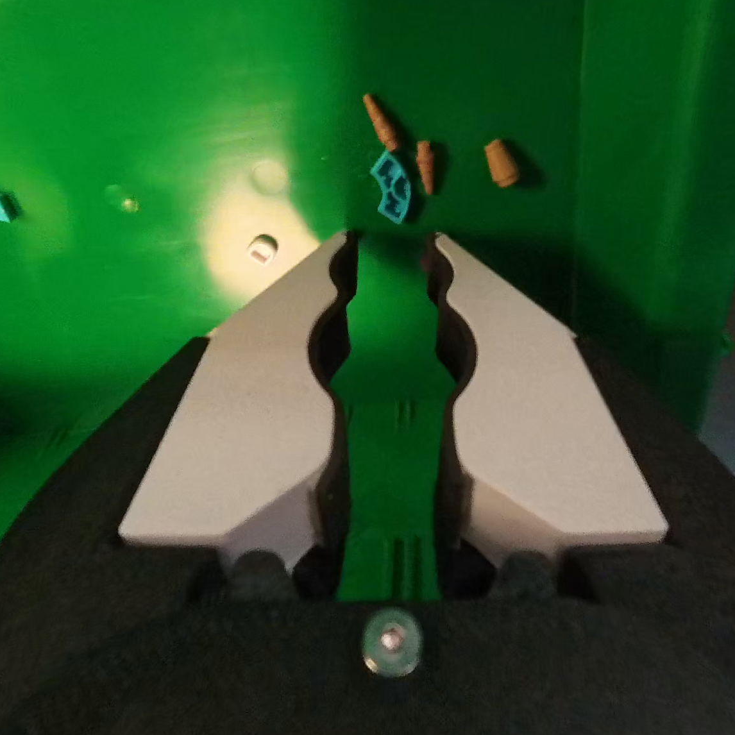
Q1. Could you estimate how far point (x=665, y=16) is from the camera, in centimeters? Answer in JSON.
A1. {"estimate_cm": 7.7}

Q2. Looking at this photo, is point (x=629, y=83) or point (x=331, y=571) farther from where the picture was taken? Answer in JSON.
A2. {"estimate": "point (x=331, y=571)"}

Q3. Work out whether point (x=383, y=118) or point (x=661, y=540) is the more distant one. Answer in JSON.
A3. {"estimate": "point (x=383, y=118)"}

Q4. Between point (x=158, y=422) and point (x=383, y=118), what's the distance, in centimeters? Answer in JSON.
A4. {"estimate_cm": 9.1}

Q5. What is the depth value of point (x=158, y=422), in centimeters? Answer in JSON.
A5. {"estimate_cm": 8.2}

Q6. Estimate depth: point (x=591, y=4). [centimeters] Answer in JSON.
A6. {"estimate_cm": 10.4}

